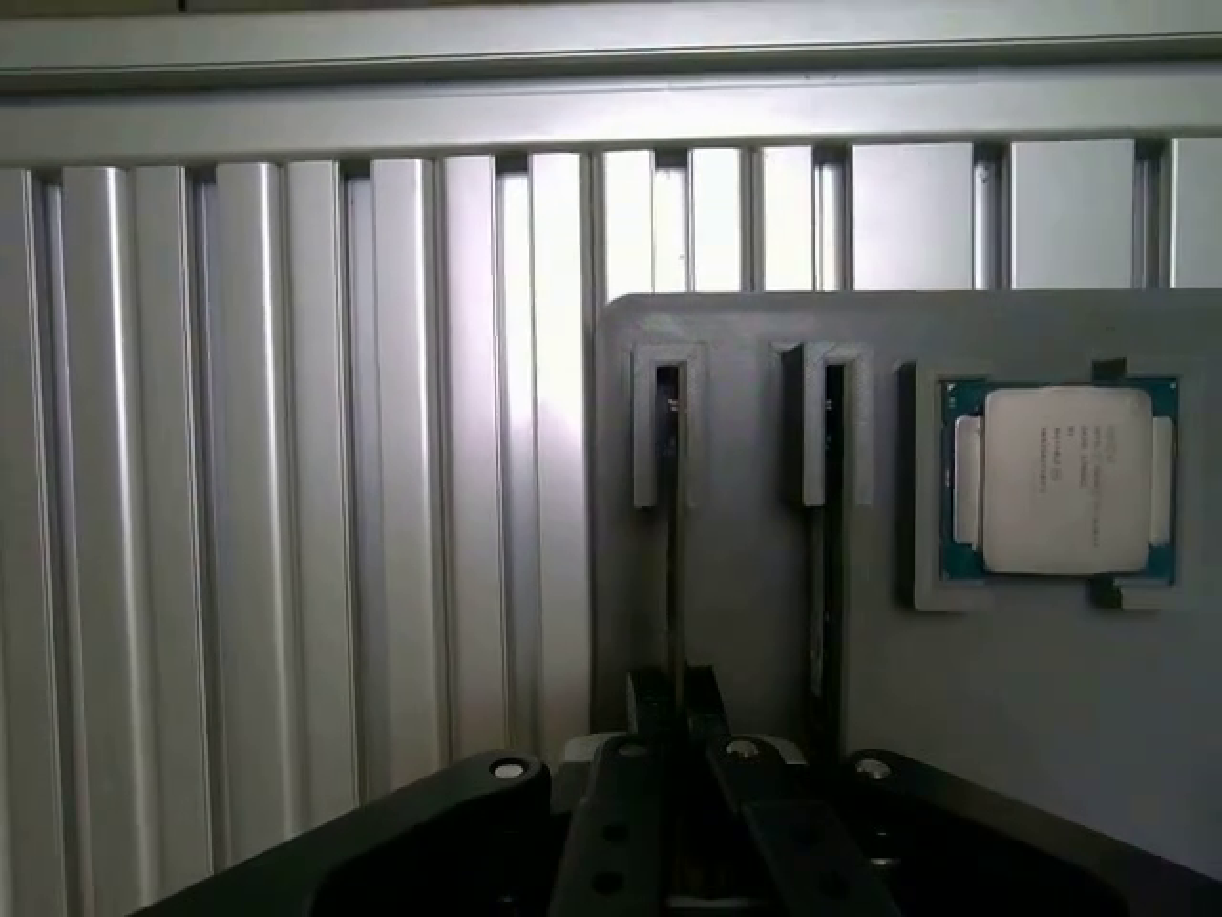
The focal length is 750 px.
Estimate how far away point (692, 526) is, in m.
0.182
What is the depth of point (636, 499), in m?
0.160
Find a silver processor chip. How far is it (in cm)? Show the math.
Location: (1066, 463)
Endpoints: (1068, 386), (1068, 574)
Span in pixels = 574 - 386 = 188 px
Physical span: about 4.2 cm
Distance = focal length * physical span / span in pixels = 750 * 4.2 / 188 = 16.8 cm
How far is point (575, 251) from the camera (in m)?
0.190
